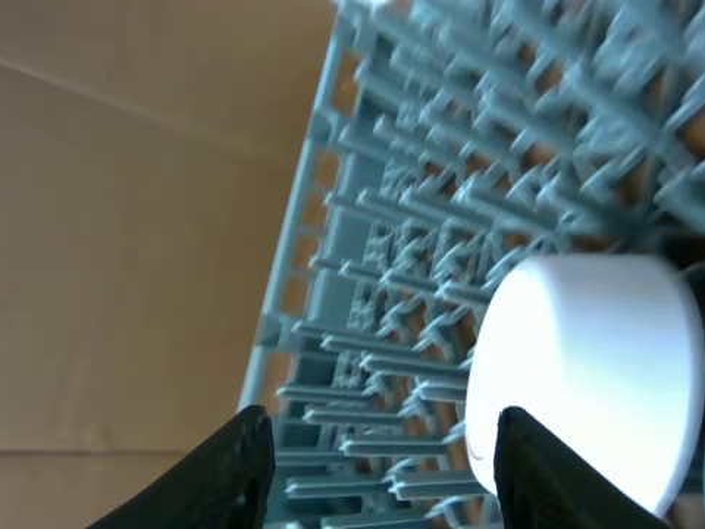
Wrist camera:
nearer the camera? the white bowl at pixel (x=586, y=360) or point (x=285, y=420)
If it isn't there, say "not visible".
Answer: The white bowl at pixel (x=586, y=360).
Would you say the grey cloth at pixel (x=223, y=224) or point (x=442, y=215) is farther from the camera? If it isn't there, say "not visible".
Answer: not visible
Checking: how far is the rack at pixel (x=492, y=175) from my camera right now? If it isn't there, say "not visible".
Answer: 34.5 cm.
